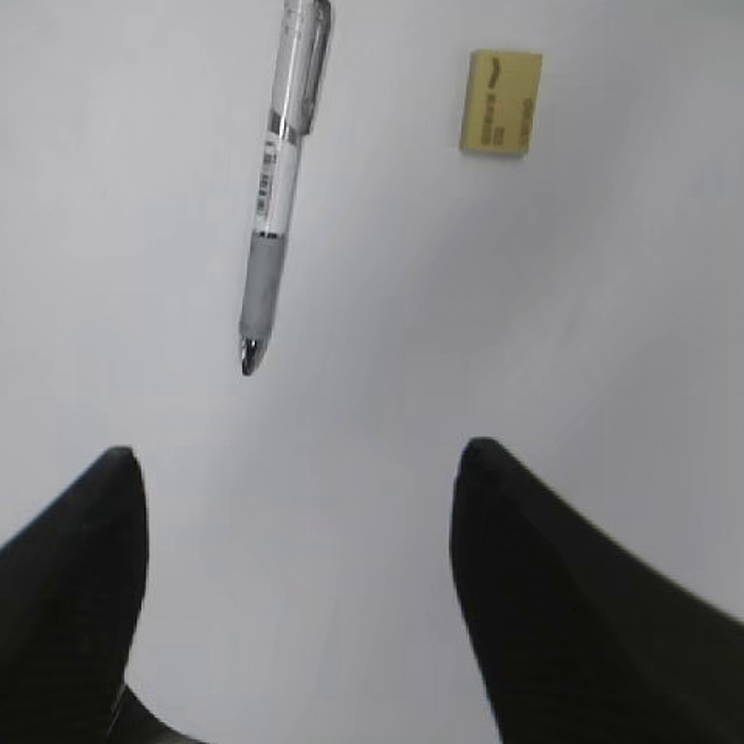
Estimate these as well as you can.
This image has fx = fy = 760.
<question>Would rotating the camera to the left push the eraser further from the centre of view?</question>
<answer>yes</answer>
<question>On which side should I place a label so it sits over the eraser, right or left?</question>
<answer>right</answer>
